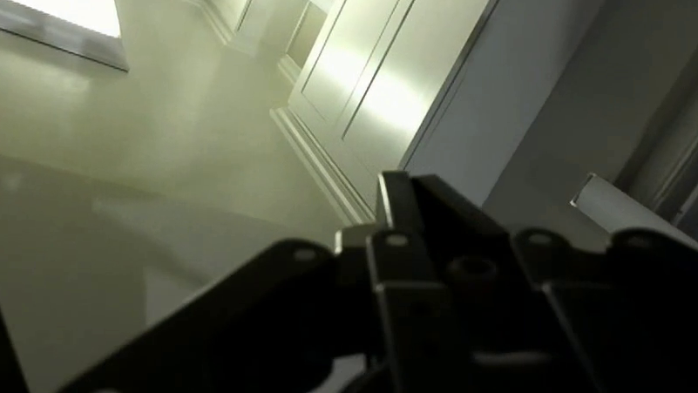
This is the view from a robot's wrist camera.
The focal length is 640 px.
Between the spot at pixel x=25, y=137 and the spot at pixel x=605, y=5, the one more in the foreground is the spot at pixel x=25, y=137.
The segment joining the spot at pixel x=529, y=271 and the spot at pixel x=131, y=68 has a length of 7.4 feet.
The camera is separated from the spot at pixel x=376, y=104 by 6.6 feet.
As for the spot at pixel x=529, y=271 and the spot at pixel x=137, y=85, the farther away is the spot at pixel x=137, y=85.
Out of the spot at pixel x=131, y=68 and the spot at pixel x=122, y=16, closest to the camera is the spot at pixel x=131, y=68.
